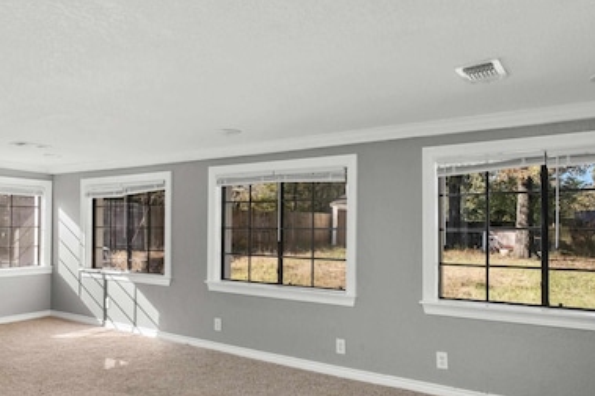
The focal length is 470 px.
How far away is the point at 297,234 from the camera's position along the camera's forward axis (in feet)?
15.8

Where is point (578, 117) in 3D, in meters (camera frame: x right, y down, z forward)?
(2.00, -0.56, 3.41)

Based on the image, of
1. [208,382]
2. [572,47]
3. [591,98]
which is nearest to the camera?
[572,47]

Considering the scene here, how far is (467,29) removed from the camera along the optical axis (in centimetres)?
216

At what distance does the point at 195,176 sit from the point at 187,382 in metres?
2.34

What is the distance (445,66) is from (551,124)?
55.0 inches

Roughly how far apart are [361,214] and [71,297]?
460 cm

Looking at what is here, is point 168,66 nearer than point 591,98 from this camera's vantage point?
Yes

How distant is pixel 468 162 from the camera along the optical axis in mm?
3827

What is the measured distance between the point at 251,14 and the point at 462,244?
275 centimetres

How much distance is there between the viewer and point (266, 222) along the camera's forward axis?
5042mm

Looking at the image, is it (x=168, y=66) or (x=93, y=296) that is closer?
(x=168, y=66)

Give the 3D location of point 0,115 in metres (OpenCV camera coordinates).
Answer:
(-2.35, -0.64, 3.70)

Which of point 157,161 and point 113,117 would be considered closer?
point 113,117

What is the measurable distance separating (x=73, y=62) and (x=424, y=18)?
181 cm

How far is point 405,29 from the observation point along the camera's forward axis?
7.05 ft

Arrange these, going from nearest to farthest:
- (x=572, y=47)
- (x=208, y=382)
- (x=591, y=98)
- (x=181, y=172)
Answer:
(x=572, y=47), (x=591, y=98), (x=208, y=382), (x=181, y=172)

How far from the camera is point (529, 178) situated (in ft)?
12.3

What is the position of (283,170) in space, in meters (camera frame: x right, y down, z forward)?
(-0.15, -0.26, 4.75)

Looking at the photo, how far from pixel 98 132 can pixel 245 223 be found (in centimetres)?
177

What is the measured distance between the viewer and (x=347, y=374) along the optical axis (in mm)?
4213

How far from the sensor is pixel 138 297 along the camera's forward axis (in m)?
5.79

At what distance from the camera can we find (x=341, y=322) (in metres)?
4.31
